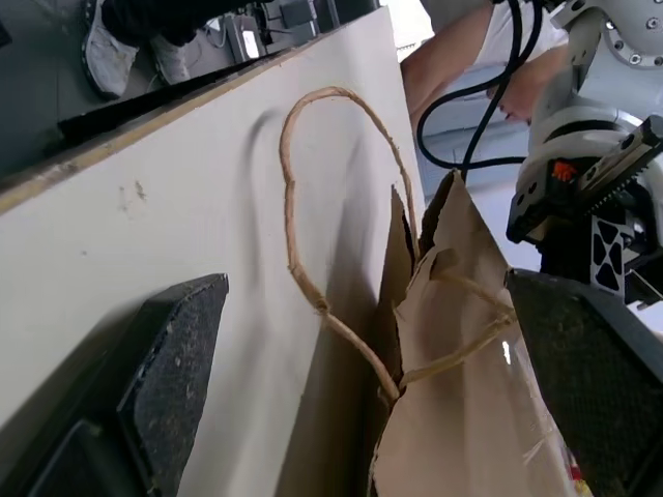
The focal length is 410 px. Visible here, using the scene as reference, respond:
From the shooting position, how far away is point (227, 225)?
0.112 metres

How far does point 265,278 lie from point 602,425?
91 mm

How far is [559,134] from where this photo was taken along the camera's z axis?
0.670ft

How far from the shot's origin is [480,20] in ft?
2.823

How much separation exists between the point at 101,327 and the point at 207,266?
3.1cm

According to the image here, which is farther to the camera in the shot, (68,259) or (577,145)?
(577,145)

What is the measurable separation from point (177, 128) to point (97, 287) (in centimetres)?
4.1

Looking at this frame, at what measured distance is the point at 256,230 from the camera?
12.6cm

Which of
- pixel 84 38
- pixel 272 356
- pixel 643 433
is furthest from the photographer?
pixel 84 38

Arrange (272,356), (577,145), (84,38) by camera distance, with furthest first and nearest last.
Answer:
(84,38) → (577,145) → (272,356)

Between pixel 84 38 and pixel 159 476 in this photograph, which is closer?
pixel 159 476

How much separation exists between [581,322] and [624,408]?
15 mm

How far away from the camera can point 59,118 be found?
2.586ft

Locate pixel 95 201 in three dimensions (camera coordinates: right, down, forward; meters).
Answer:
(-0.042, -0.008, 0.074)

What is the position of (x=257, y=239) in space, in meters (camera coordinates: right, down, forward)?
(-0.021, -0.003, 0.125)

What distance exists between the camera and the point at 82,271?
0.235ft

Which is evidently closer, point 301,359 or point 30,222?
point 30,222

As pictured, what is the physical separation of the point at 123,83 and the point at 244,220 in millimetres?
929

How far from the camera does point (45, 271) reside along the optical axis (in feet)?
0.216

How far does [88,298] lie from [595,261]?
0.534ft

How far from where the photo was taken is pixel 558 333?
3.20 inches

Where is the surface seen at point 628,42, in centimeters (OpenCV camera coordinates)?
(14.4, -9.8, 19.4)

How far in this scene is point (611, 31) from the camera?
19.6cm
